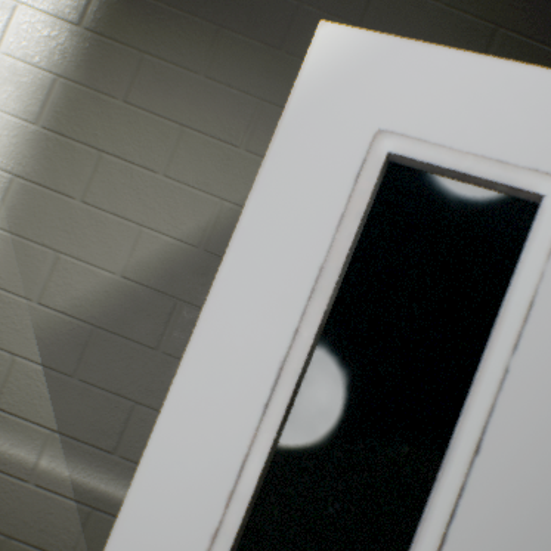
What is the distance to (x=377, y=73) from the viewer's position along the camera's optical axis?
2.70ft

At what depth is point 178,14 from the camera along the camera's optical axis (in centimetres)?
158

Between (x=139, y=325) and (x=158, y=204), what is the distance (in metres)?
0.37

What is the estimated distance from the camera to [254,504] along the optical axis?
756 millimetres

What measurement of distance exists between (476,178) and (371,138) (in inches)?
7.3

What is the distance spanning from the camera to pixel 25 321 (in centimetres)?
149

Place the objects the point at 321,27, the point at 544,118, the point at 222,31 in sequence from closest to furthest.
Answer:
the point at 544,118, the point at 321,27, the point at 222,31

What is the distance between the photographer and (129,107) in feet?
5.09

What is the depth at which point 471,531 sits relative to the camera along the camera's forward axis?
0.63 m

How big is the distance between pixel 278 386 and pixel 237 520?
0.72 ft

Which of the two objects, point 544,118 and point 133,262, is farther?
point 133,262

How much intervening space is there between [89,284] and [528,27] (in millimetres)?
1583

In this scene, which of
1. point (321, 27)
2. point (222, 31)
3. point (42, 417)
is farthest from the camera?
point (222, 31)

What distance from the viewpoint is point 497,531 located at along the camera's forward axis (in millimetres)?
617

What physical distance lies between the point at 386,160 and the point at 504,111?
0.20m

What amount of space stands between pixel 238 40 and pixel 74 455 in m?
1.36

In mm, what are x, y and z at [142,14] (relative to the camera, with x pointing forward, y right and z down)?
(1582, -400, -800)

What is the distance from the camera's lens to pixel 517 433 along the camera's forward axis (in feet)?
2.09

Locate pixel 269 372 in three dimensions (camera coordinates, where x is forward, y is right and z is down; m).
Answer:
(0.77, -0.01, 0.16)

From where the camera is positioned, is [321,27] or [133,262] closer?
[321,27]

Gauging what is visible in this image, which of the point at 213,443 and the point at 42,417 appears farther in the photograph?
the point at 42,417

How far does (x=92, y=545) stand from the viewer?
140 cm

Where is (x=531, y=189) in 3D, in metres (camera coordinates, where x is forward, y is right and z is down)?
(0.69, 0.39, -0.13)
